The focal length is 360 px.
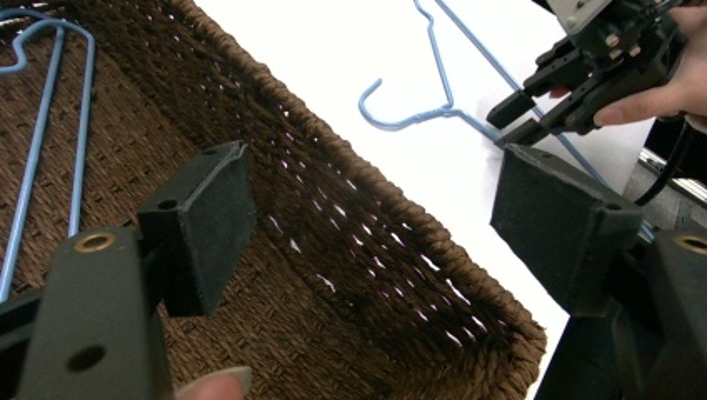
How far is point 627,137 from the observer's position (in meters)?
0.405

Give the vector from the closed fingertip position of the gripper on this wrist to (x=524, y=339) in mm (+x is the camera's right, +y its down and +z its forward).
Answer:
(51, 50, 9)

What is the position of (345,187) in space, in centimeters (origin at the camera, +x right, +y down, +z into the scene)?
(-0.3, -0.5, 14.9)

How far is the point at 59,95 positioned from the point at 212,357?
21.4 centimetres

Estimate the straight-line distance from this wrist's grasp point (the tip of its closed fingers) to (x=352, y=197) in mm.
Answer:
42

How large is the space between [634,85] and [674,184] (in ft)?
4.838

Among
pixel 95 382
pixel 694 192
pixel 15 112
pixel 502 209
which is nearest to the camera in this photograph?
pixel 95 382

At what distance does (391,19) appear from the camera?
41.7 centimetres

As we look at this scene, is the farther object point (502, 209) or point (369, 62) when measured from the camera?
point (369, 62)

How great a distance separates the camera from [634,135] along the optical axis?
411 millimetres

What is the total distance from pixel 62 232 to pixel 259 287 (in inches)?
4.60

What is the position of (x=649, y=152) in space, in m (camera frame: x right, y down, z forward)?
(1.081, -0.174, 1.312)

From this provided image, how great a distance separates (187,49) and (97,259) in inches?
5.76

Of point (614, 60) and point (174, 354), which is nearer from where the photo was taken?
point (174, 354)

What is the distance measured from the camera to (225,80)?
0.170 m

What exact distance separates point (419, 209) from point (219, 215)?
0.069 meters

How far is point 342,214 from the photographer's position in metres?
0.164

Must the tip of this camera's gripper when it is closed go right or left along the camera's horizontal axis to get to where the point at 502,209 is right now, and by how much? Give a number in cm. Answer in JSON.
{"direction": "right", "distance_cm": 4.0}

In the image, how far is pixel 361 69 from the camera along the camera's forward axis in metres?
0.356

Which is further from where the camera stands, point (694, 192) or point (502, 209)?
point (694, 192)

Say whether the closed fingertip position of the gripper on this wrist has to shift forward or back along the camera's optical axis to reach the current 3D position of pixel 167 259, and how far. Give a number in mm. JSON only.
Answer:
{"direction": "back", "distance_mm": 28}

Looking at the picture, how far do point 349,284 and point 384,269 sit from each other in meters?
0.041

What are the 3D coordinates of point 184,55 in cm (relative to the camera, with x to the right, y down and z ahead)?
(-8.9, -7.6, 18.9)

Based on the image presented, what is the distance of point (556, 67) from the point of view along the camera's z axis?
0.308 metres

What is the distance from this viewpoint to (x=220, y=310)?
206 mm

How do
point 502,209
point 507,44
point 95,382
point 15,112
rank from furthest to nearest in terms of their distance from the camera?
point 507,44, point 15,112, point 502,209, point 95,382

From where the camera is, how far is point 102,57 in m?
0.278
